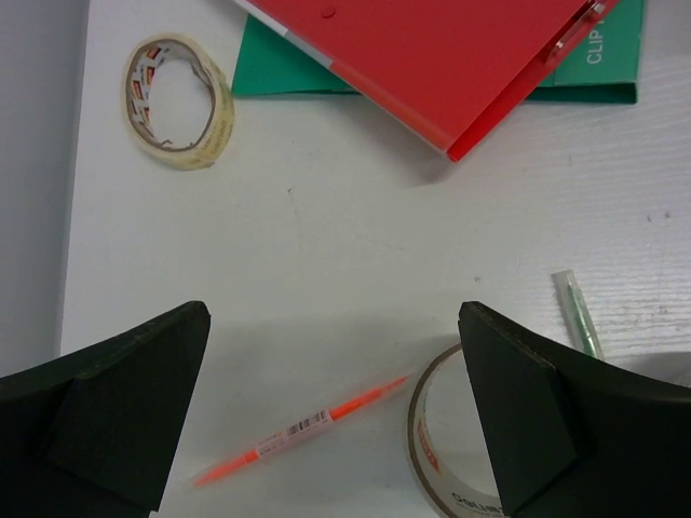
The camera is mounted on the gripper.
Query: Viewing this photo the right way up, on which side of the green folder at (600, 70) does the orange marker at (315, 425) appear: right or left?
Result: Left
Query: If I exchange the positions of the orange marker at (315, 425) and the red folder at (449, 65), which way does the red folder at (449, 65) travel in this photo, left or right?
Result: Left
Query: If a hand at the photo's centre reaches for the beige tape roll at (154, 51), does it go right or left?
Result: Left
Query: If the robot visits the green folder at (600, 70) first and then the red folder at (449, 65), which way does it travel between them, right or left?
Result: Left
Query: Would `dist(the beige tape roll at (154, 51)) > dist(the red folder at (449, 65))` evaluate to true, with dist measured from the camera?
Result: Yes
